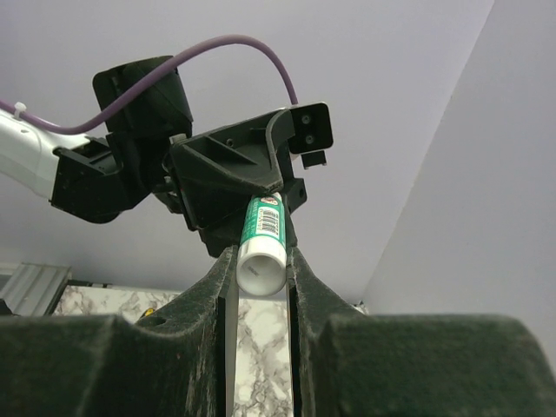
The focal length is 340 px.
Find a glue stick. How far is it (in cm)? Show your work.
Position in the image: (261, 255)
Edge pixels: (241, 244), (285, 244)
Span in the image = 285 - 241 = 44 px
Actual span ≈ 1.8 cm
Distance from the camera = focal length × actual span / span in the image = 340 × 1.8 / 44 = 13.9 cm
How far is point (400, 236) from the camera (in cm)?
86.5
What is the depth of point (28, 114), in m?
0.316
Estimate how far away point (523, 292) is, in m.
0.550
